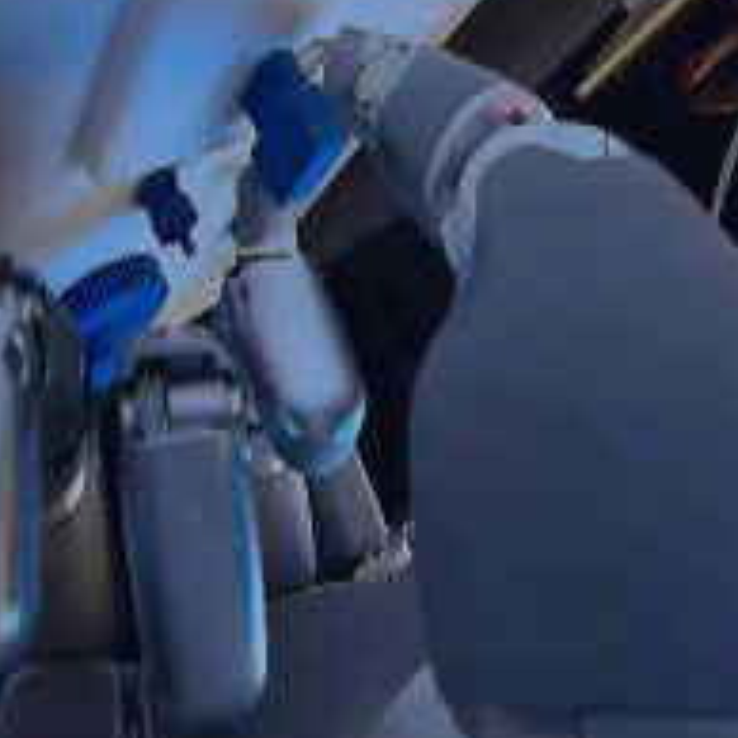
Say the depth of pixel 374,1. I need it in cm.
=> That's 12.0 cm.
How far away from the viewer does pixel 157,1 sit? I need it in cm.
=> Roughly 7.3 cm from the viewpoint.
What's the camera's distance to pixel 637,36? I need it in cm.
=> Estimated at 119.0 cm.
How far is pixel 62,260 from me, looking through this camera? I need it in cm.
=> Roughly 13.0 cm from the viewpoint.
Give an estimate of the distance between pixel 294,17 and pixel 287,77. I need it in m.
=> Just about 0.012 m.
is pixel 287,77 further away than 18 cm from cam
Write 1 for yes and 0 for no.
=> 0
